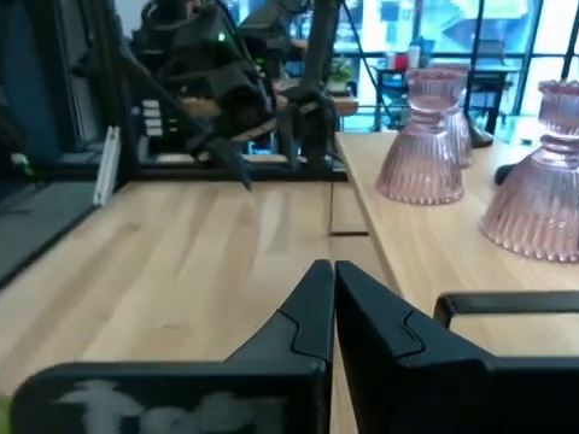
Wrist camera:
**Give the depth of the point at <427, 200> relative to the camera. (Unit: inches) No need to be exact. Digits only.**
11

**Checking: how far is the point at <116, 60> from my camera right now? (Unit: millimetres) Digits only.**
670

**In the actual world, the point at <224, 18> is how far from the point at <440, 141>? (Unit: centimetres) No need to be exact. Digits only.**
32

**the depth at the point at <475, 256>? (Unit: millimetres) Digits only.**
219

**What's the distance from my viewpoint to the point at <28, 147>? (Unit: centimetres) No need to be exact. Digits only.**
79

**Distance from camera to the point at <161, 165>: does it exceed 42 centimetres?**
Yes.

